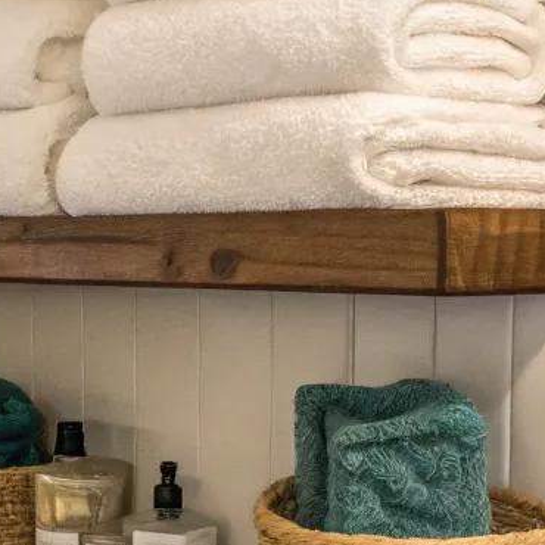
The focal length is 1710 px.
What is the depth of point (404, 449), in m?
1.259
